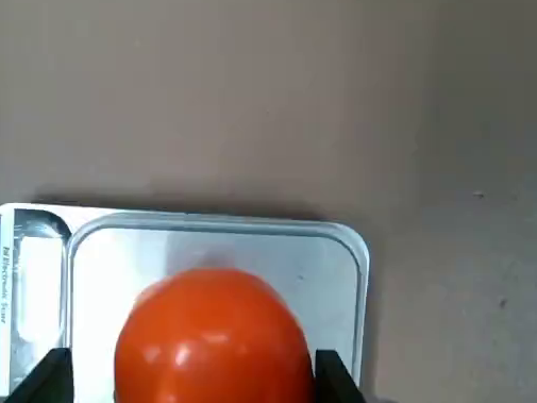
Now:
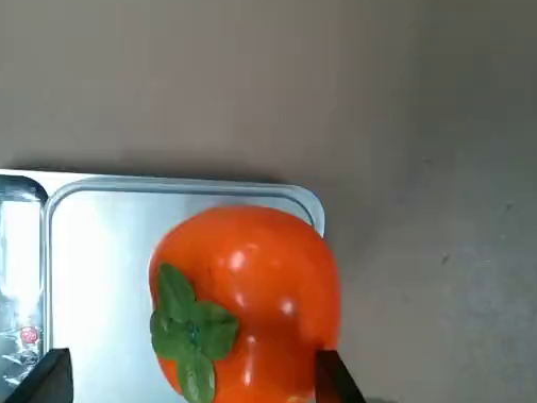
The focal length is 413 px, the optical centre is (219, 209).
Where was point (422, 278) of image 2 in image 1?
[476, 325]
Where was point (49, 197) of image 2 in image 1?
[72, 234]
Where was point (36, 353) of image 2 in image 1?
hidden
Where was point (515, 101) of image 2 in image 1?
out of view
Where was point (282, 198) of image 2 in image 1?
[323, 238]
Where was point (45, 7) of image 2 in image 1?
[73, 37]
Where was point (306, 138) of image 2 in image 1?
[346, 171]
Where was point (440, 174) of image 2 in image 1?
[495, 211]
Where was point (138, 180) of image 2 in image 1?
[166, 216]
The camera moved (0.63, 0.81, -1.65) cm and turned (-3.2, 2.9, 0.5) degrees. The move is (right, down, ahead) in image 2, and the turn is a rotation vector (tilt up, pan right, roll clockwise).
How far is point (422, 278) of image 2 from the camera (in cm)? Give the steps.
Same point in image 1: (476, 325)
Lens distortion: small
Corrected for the turn = (476, 325) rotated by (3.2, -2.9, -0.5) degrees = (446, 295)
Disparity in x = 446 - 422 = 24 px
Pixels from centre = 446 - 219 = 227 px
Depth = (focal length · move right - pixels from centre · move ahead) / disparity = (413 · 0.63 - 227 · (-1.65)) / 24 = (260.19 - (-374.55)) / 24 = 634.74 / 24 = 26.4 cm
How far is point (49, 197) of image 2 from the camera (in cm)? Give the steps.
Same point in image 1: (72, 234)
Lens distortion: small
Corrected for the turn = (72, 234) rotated by (3.2, -2.9, -0.5) degrees = (48, 213)
Disparity in y = 213 - 197 = 16 px
Pixels from centre = 213 - 209 = 4 px
Depth = (focal length · move down - pixels from centre · move ahead) / disparity = (413 · 0.81 - 4 · (-1.65)) / 16 = (334.53 - (-6.6)) / 16 = 341.13 / 16 = 21.3 cm
